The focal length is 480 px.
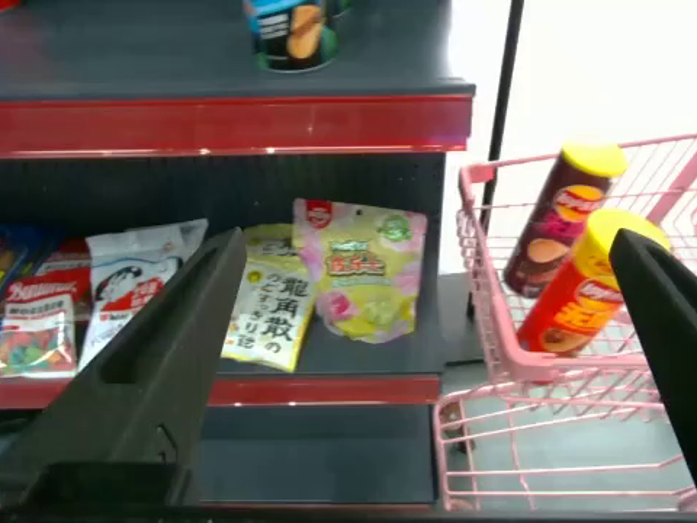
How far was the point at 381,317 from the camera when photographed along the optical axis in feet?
2.133

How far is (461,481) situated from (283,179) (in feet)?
2.340

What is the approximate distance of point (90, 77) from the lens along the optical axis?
38.1 cm

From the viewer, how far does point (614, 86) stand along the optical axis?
2.153 meters

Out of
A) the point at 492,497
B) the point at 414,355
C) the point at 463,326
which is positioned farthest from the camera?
the point at 463,326

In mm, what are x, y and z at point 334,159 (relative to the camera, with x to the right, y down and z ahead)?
(-20, -158, 747)

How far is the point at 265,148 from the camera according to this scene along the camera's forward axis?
0.363m

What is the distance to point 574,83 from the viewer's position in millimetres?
2179

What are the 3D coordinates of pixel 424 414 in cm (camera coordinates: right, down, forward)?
(16.2, 32.4, 100.1)

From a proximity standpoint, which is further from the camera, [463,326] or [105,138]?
[463,326]

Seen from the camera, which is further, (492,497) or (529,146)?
(529,146)

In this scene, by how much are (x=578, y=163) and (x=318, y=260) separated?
0.330 metres

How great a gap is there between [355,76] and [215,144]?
0.114 metres

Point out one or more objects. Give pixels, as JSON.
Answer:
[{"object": "pink cart", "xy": [485, 291]}]

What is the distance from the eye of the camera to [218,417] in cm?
104.3

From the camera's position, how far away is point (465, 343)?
1.224m

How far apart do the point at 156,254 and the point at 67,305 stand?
13.7 centimetres

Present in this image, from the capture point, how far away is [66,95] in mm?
364
